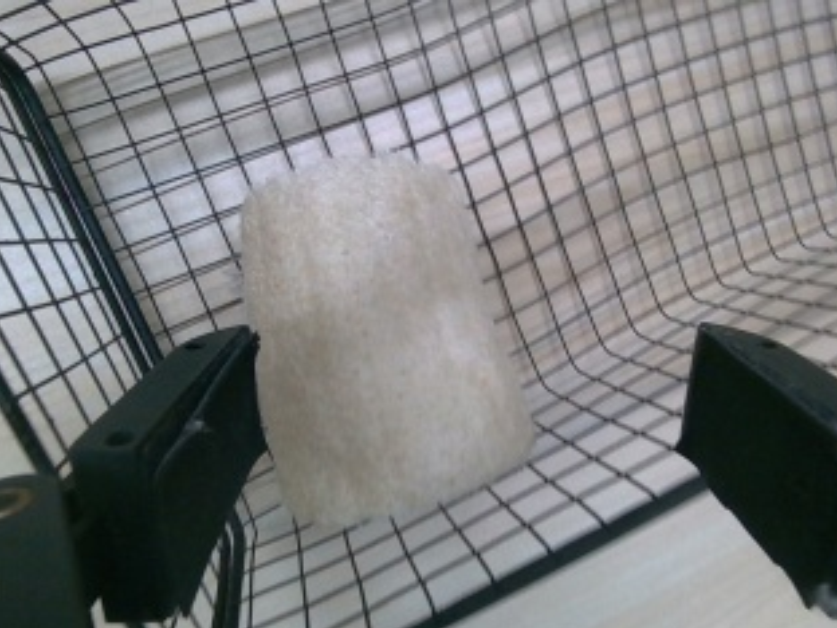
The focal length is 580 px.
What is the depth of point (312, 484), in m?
0.126
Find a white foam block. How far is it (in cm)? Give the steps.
Position in the image: (390, 395)
Edges: (315, 166), (422, 506)
Size in the image = √((422 - 315)² + (506 - 166)²) = 356 px
Physical size ≈ 7.6 cm
Distance from the camera = focal length · physical size / size in the image = 580 · 7.6 / 356 = 12.4 cm
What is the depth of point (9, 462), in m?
0.165
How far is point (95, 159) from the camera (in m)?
0.161
